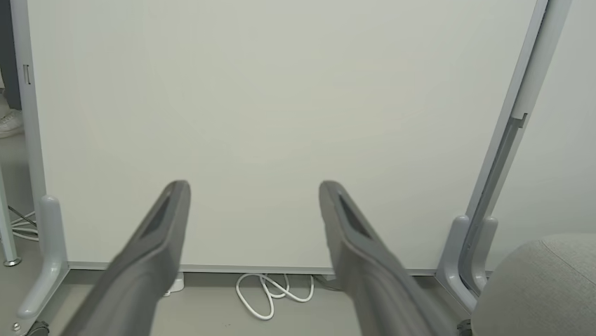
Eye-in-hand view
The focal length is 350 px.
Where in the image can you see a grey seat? x=582, y=310
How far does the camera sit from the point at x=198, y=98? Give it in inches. 26.3
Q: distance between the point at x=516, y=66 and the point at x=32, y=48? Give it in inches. 38.1
